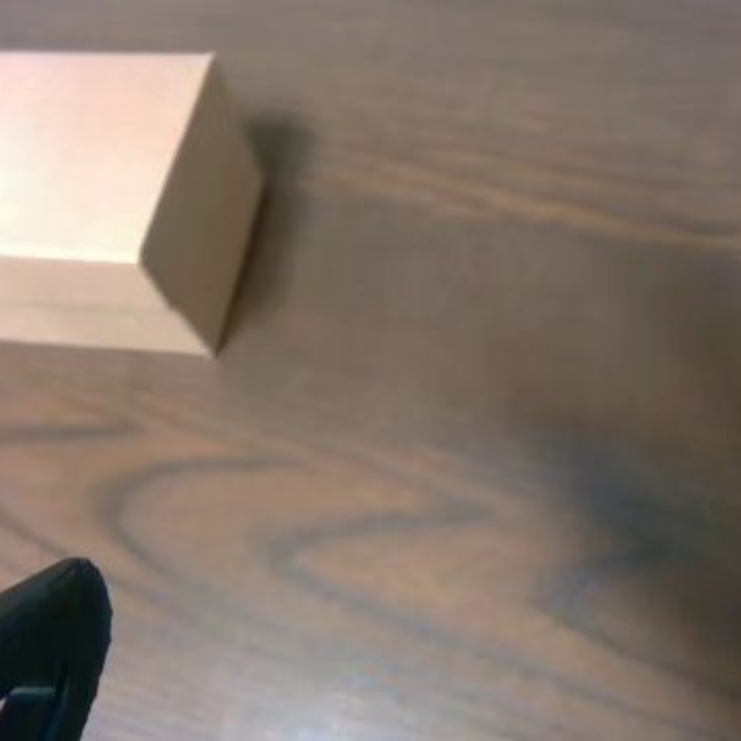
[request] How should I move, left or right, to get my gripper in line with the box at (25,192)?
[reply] Left
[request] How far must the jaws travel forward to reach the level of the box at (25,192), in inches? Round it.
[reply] About 10 inches
